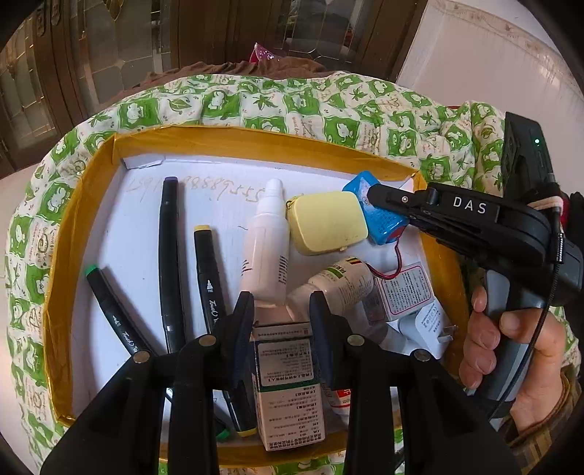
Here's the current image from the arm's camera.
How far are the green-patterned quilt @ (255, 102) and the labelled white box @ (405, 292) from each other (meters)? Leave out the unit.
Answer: 0.223
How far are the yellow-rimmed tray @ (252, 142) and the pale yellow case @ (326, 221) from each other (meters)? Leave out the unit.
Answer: 0.091
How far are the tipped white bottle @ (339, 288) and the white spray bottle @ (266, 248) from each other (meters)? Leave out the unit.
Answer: 0.050
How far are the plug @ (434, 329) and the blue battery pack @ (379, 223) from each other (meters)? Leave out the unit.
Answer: 0.102
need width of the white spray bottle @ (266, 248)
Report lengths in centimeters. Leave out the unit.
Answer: 2.9
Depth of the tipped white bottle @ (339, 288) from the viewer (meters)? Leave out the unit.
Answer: 0.125
